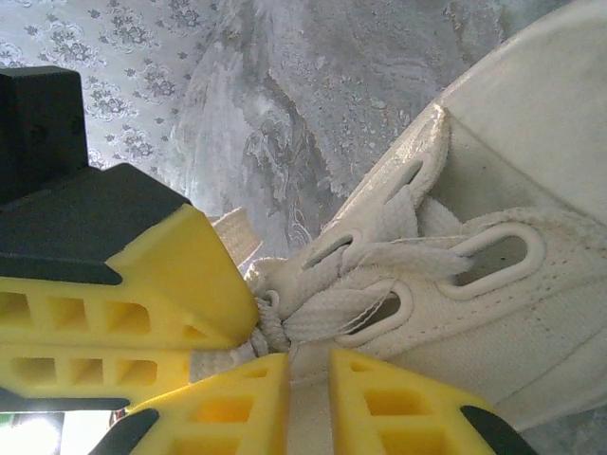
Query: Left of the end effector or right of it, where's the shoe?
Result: Right.
